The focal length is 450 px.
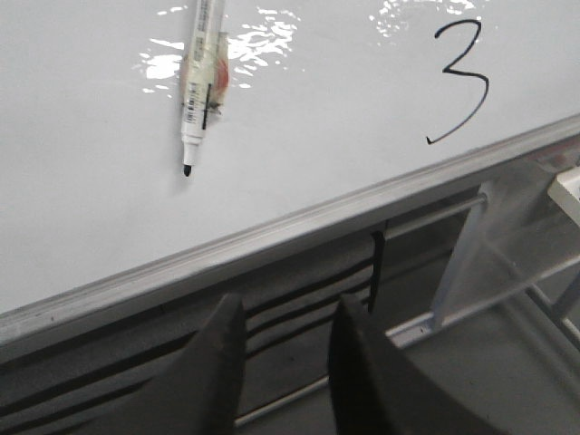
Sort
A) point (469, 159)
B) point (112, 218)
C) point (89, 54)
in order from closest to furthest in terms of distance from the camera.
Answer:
1. point (89, 54)
2. point (112, 218)
3. point (469, 159)

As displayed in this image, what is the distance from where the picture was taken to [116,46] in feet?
0.87

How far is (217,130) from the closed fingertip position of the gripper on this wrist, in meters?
0.20

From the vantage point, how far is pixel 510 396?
106.9 centimetres

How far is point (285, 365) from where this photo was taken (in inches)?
22.03

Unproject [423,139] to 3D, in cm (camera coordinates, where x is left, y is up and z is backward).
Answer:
(-10.5, 4.8, -35.5)

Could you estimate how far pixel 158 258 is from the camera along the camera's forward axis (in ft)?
1.00

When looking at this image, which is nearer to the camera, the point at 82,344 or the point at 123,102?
the point at 123,102

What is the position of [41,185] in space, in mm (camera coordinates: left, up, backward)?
(149, 8, -269)

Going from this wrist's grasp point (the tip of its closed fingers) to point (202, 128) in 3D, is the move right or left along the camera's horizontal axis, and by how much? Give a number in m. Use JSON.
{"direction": "left", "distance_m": 0.054}

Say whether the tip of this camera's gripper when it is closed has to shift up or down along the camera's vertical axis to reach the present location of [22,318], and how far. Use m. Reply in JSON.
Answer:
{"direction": "down", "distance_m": 0.041}

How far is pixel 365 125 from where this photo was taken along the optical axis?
335 mm

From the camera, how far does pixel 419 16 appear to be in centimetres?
32.9

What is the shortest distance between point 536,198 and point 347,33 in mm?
379

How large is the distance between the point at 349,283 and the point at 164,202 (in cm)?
25.5

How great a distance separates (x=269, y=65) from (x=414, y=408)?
264 millimetres

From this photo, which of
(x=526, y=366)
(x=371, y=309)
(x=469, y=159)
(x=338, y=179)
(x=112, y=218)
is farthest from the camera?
(x=526, y=366)

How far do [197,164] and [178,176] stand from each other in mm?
15

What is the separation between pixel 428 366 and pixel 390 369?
1.16 meters

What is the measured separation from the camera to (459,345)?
3.794 ft

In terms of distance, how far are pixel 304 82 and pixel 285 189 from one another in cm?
7.7

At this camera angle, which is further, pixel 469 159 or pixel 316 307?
pixel 316 307

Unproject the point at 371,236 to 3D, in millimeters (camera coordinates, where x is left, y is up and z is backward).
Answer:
(-83, -38, -458)

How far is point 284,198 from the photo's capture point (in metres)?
0.33

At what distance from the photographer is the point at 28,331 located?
0.927 feet

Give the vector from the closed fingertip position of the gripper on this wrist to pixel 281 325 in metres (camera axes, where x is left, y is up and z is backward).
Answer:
(0.010, -0.103, -0.367)

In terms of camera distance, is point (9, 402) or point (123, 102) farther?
point (9, 402)
